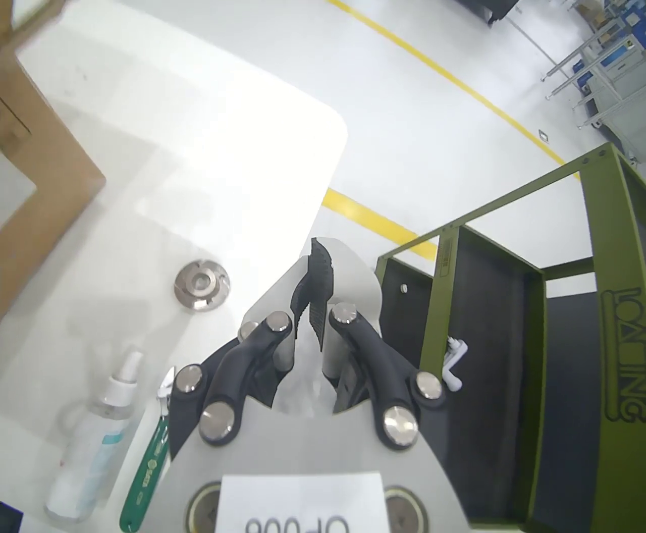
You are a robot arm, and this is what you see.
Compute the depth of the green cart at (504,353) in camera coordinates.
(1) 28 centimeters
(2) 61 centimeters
(2) 61 centimeters
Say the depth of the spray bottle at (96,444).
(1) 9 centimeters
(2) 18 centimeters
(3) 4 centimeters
(2) 18 centimeters
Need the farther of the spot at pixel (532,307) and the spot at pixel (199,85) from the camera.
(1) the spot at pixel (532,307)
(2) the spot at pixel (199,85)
(1) the spot at pixel (532,307)
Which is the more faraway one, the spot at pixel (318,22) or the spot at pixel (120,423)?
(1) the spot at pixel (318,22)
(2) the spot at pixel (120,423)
(1) the spot at pixel (318,22)
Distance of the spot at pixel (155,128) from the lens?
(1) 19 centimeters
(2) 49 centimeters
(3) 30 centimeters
(3) 30 centimeters
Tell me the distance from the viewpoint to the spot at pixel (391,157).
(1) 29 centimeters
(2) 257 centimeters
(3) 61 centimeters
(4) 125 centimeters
(4) 125 centimeters
